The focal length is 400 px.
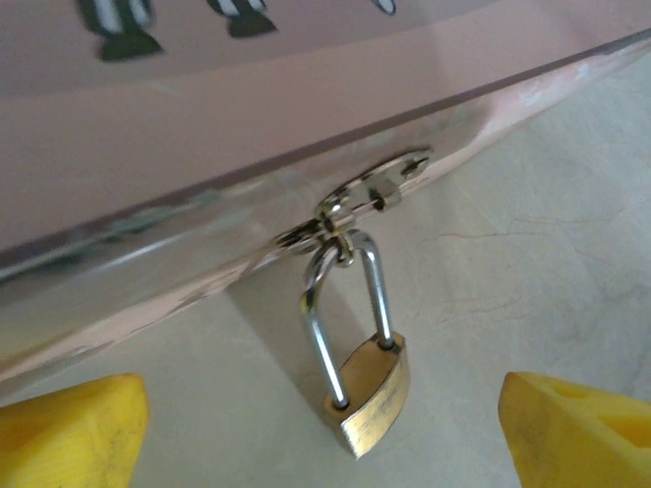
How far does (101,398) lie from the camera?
0.077 metres

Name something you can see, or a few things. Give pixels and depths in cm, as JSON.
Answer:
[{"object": "padlock", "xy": [371, 390], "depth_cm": 11.4}]

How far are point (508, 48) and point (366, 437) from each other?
4.11 inches

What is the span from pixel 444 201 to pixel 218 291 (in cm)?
10.1

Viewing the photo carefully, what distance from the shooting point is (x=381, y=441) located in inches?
4.94

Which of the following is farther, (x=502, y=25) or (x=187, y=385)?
(x=187, y=385)

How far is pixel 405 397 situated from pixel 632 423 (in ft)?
0.219

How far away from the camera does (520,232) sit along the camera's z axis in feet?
0.592

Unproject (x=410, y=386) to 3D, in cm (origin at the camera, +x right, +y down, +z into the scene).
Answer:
(3.1, 4.8, 13.5)

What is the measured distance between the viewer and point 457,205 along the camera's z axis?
0.558 feet

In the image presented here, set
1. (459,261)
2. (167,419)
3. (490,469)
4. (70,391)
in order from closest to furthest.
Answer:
(70,391)
(167,419)
(490,469)
(459,261)

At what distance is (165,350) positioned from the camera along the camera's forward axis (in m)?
0.109

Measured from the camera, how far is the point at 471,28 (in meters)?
0.065

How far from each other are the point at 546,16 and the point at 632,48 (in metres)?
0.028

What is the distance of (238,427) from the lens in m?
0.111

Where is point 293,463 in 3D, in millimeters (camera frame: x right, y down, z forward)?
(-8, 62, 113)

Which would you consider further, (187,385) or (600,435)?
(187,385)

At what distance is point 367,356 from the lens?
0.405ft
